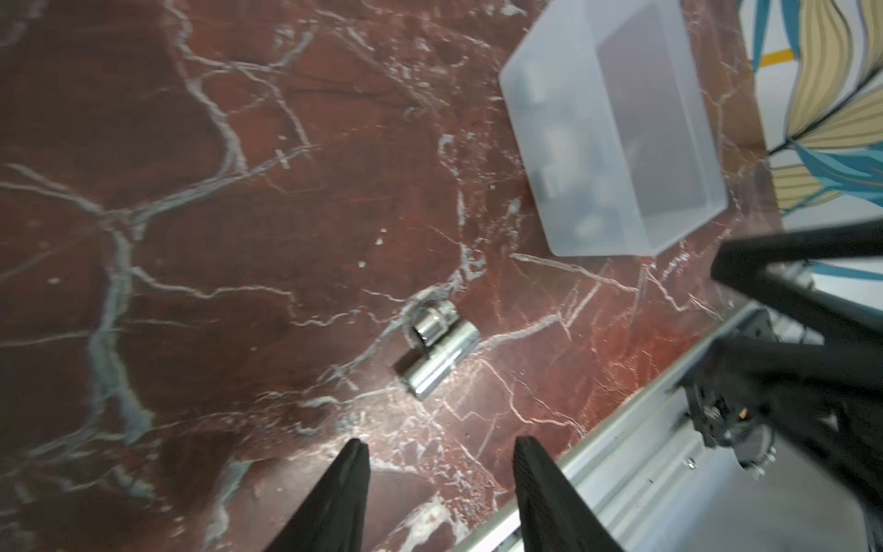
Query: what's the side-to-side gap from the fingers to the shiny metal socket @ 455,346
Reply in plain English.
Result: I'd say 9 millimetres to the right.
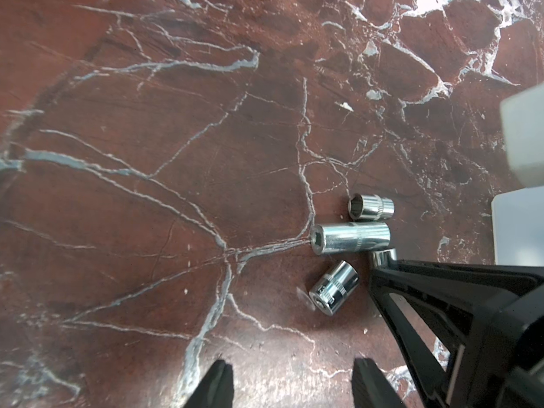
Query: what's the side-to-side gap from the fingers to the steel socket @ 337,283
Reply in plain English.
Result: I'd say 26 millimetres to the right.
